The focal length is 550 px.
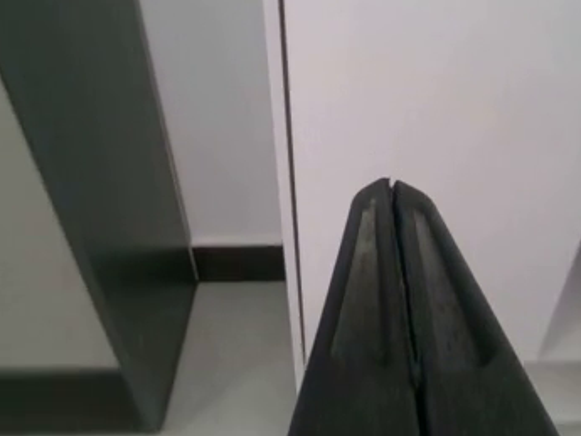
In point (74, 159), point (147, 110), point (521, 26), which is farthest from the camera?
point (147, 110)

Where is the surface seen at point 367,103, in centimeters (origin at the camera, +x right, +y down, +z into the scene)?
(5.0, -7.2, 34.6)

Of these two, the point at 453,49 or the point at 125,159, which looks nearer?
the point at 453,49

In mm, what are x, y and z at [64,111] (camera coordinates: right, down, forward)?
(-165, -78, 426)

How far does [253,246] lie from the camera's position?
756mm

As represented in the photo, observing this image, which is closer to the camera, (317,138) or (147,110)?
(317,138)

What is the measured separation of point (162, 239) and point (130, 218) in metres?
0.101

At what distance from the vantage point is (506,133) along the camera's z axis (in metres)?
0.349

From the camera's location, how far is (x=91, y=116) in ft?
1.545

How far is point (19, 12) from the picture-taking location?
0.369 m

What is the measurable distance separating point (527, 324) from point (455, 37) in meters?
0.272

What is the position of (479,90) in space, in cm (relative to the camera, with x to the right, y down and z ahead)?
(11.8, -8.0, 33.3)

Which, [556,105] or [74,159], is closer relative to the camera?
[556,105]

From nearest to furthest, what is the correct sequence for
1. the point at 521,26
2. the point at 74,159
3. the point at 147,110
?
the point at 521,26, the point at 74,159, the point at 147,110

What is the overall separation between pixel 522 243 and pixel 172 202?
0.427 meters

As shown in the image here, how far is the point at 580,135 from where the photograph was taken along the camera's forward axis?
345 millimetres

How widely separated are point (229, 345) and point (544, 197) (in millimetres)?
448

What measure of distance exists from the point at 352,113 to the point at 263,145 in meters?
0.324

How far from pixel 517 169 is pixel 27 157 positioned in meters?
0.336

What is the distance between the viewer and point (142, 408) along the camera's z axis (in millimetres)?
577

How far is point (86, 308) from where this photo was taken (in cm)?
48.9

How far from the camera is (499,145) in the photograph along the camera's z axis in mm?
355

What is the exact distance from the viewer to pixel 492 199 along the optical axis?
0.383m
